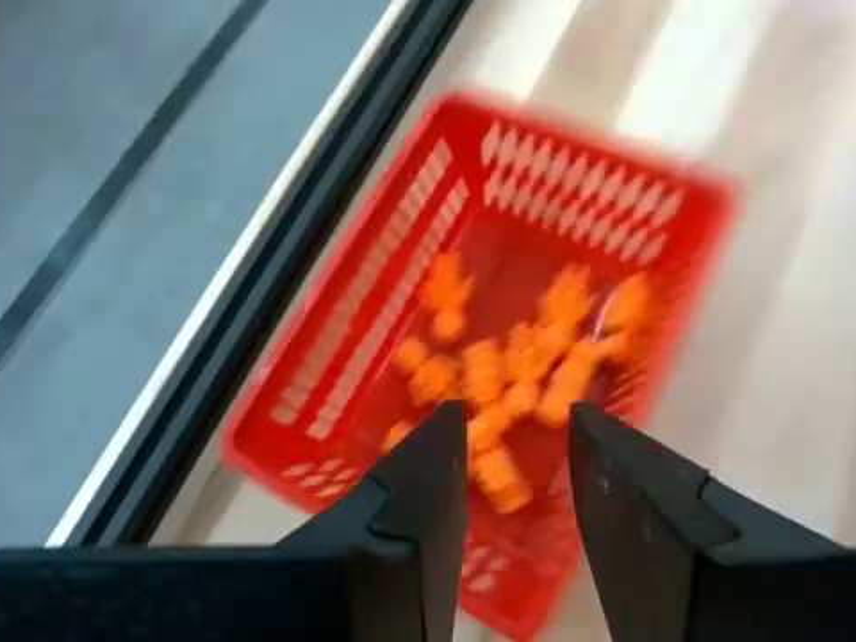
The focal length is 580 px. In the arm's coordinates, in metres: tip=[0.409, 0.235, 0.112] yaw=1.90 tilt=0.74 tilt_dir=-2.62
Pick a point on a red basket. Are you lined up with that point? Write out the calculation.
Red basket: pixel (662, 193)
Spot straight below the gripper: (547, 489)
Offset right in the image ≈ 0.045 m
Offset up in the image ≈ 0.091 m
Image right, in the arm's axes = (cos(yaw), sin(yaw)) = (cos(1.90), sin(1.90)) = (-0.323, 0.946)
Image up, in the arm's axes = (-sin(yaw), cos(yaw)) = (-0.946, -0.323)
Move = offset right × image right + offset up × image up = 0.045 × (-0.323, 0.946) + 0.091 × (-0.946, -0.323) = (-0.101, 0.013) m
Goal = tip + move = (0.409, 0.235) + (-0.101, 0.013) = (0.308, 0.248) m
Length of the move = √((-0.101)² + 0.013²) = 0.102 m
Lined up (within 0.02 m)? 0.102 ≥ 0.02, so no
